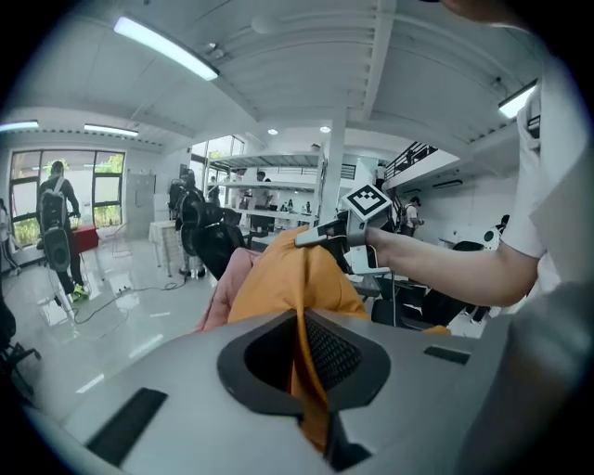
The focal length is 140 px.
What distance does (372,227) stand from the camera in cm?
22.1

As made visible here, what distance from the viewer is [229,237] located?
1.159m

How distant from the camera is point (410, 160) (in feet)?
12.144

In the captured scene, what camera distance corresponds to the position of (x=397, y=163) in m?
4.663

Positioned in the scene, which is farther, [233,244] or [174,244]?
[174,244]

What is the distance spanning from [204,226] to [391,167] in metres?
7.185

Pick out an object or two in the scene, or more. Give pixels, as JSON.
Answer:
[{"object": "pillow", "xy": [288, 283]}]

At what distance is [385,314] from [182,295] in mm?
2257

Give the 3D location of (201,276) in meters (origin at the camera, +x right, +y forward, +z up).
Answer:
(-1.521, 1.941, -0.619)

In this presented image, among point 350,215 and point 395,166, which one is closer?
point 350,215

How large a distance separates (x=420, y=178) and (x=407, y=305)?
4.165 m

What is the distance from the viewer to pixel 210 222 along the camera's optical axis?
971mm

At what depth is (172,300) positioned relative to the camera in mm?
1315

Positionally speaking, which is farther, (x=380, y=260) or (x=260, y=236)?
(x=260, y=236)

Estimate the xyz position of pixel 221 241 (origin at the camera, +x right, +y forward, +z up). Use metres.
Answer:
(-0.594, 1.017, -0.027)

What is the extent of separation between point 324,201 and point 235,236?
1497 millimetres

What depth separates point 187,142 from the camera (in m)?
2.838

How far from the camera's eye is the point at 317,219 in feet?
7.308
